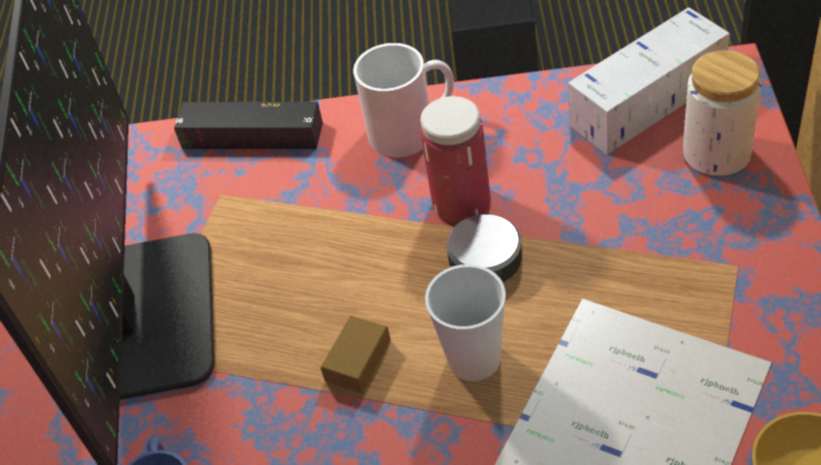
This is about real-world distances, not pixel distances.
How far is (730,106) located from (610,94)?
0.153m

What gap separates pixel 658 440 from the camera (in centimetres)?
115.1

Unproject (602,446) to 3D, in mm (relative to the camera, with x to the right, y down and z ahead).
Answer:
(193, 214, 1155)

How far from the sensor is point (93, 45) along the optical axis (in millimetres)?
1333

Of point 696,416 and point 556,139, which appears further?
point 556,139

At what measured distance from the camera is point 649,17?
293.4cm

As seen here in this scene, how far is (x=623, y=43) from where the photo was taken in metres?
2.885

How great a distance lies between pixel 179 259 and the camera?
1374 millimetres

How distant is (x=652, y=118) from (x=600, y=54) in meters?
1.486

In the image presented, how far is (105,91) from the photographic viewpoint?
1.346 meters

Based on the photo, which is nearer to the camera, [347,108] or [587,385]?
[587,385]

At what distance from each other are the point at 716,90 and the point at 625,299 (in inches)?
9.90

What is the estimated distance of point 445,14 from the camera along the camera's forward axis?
304.5 cm

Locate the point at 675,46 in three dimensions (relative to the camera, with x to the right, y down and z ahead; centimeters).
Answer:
(32.5, -22.7, 141.1)

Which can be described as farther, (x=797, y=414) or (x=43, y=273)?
(x=797, y=414)

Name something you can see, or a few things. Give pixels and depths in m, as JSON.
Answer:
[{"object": "cup", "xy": [468, 307], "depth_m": 1.222}, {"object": "box", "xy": [641, 80], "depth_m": 1.380}]

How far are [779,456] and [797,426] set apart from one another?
35 millimetres

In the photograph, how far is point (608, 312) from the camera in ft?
4.128
